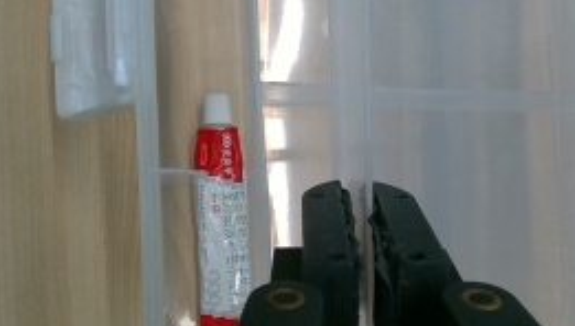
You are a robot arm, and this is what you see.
What's the distance from my viewpoint to the spot at pixel (296,261)?
(A) 0.024 metres
(B) 0.047 metres
(C) 0.091 metres
(D) 0.012 metres
=> (C)
is the spot at pixel (128,309) behind the spot at pixel (289,263) depth-wise
(A) No
(B) Yes
=> (B)
dist the spot at pixel (289,263) to the spot at pixel (128,309)?
(A) 0.107 metres
(B) 0.060 metres
(C) 0.190 metres
(D) 0.034 metres
=> (C)
